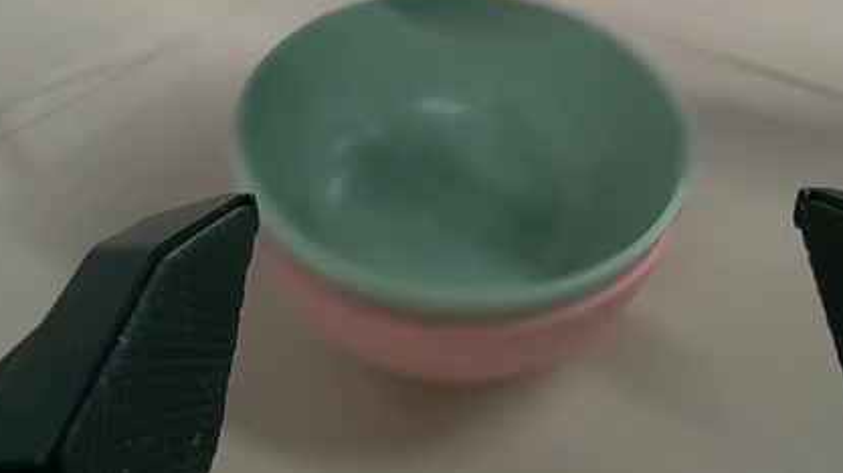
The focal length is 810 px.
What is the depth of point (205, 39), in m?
0.41
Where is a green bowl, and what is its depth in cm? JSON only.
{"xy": [465, 156], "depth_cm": 30.1}
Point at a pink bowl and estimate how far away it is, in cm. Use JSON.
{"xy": [457, 352], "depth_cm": 21.2}
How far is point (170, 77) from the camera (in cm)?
37.7
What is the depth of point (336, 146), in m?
0.29
